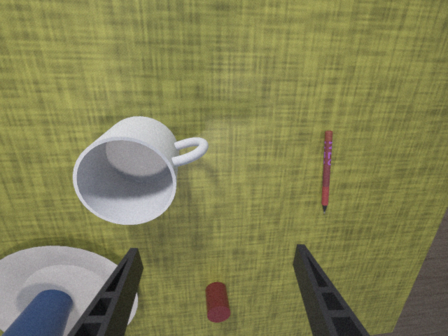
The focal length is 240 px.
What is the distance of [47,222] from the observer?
317 mm

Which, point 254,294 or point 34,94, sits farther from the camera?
point 254,294

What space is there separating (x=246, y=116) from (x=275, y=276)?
28.4 cm

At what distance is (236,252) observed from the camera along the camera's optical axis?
1.256 ft

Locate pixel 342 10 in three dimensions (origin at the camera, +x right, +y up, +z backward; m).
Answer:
(0.132, 0.174, -0.268)

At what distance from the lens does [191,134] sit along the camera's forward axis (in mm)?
298

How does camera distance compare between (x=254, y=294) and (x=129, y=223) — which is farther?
(x=254, y=294)

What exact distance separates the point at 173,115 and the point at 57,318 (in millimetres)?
313

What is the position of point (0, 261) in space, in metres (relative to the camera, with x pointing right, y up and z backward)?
(-0.289, -0.121, -0.311)

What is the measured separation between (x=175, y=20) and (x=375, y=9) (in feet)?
0.731

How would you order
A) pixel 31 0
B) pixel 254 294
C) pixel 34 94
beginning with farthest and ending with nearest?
pixel 254 294, pixel 34 94, pixel 31 0

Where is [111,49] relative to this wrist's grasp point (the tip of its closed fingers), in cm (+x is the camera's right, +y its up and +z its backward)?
(-11.4, 16.9, -12.6)

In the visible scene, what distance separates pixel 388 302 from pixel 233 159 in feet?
1.511

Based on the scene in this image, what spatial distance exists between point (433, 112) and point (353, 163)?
124 millimetres

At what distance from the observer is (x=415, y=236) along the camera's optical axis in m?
0.424

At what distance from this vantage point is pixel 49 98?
10.29 inches

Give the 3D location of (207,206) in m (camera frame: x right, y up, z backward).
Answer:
(-0.023, -0.055, -0.342)

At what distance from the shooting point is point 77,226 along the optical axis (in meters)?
0.326

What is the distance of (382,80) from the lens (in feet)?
1.002

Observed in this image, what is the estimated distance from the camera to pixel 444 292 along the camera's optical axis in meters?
2.052

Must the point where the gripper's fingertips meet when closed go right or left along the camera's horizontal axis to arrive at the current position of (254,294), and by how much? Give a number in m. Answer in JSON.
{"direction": "right", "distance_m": 0.057}

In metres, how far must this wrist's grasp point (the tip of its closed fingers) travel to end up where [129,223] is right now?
0.141

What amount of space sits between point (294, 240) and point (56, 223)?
345mm

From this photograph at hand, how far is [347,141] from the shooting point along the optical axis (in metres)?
0.332

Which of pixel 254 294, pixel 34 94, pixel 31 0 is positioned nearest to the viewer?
pixel 31 0
